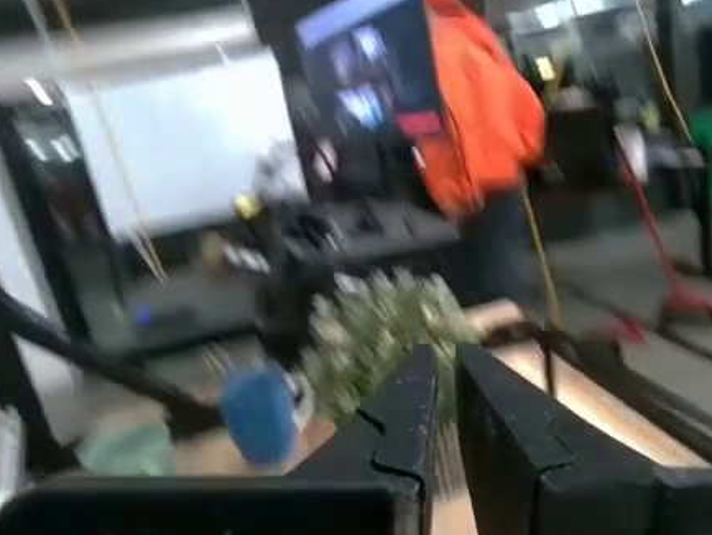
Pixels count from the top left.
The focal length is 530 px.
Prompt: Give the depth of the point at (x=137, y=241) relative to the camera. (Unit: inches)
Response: around 123.1 in

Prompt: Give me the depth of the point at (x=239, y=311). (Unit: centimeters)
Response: around 107.4 cm

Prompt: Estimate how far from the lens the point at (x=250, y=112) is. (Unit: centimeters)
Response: around 304.9 cm

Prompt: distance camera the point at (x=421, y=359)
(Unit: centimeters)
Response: around 9.7 cm

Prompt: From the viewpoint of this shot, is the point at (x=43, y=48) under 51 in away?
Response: no

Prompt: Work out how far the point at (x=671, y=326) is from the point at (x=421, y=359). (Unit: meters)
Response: around 2.946 m

